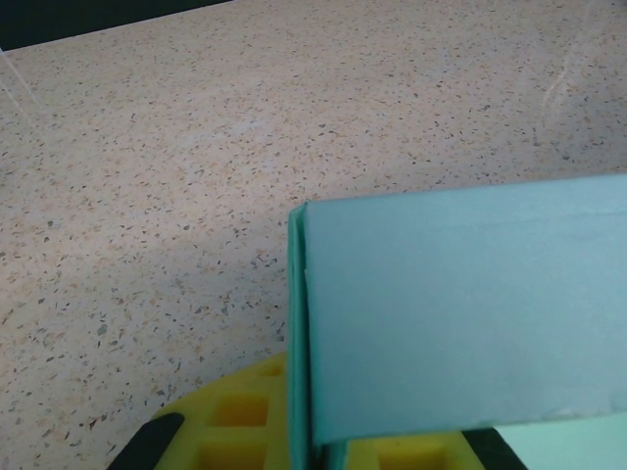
distance camera to the upright teal panel at <460, 313>:
6.2 cm
distance camera to the point at <239, 166>:
22.9 cm
the point at <181, 92> depth:
29.0 cm
the point at <378, 223> depth (from camera):
7.3 cm
measured depth of the point at <271, 98>:
27.5 cm
the point at <457, 282> depth:
6.5 cm
the point at <82, 414> depth from viewpoint:
14.4 cm
the point at <30, 323> depth value:
17.1 cm
